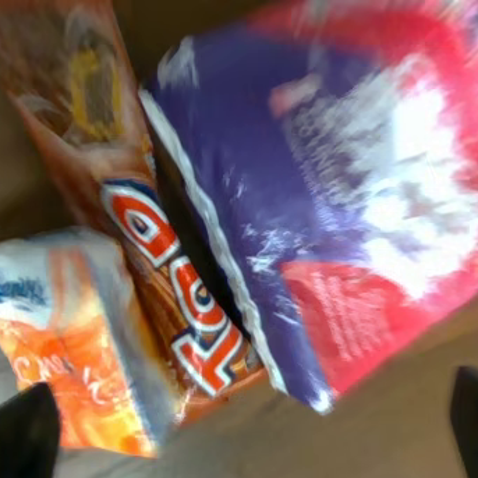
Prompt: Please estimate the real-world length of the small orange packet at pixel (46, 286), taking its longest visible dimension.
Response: 3.4 in

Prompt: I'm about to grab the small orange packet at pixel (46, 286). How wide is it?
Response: 1.8 in

